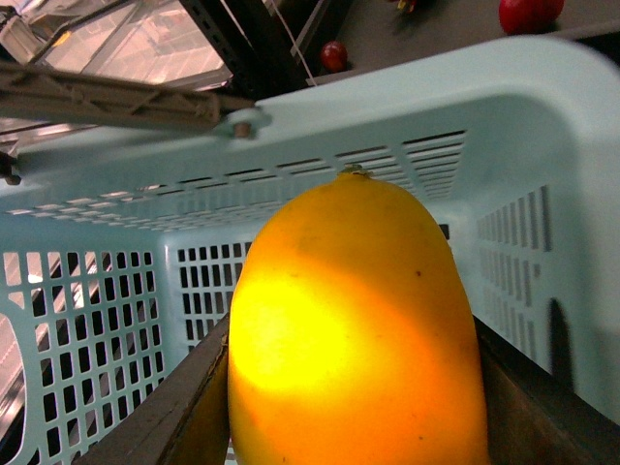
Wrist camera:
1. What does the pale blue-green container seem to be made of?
It seems to be made of plastic.
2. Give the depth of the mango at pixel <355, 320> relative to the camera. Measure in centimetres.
6.9 cm
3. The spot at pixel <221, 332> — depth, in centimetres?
8.5 cm
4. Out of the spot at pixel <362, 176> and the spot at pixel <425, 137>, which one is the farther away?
The spot at pixel <425, 137>
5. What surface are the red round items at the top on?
They are on a dark, flat grey-brown surface.
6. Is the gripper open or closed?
It looks partly open, with its dark fingers apart on either side of the orange-yellow object.
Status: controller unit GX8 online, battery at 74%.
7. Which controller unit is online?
Controller unit GX8 is online.
